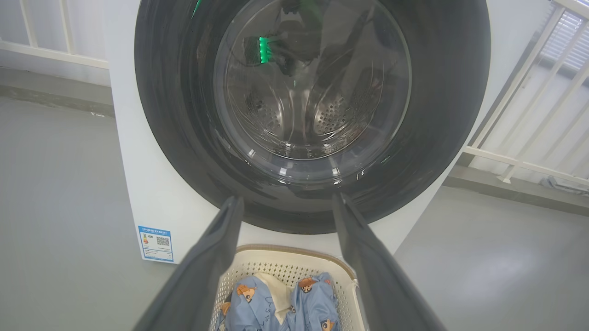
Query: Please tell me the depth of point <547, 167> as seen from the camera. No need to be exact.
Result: 144 centimeters
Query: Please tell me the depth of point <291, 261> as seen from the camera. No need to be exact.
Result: 52 centimeters
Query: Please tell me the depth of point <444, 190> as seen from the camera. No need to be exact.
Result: 133 centimeters
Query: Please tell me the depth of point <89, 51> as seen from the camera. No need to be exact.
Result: 106 centimeters
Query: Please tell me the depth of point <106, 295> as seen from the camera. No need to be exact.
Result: 46 centimeters
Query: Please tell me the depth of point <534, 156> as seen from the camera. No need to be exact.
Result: 140 centimeters
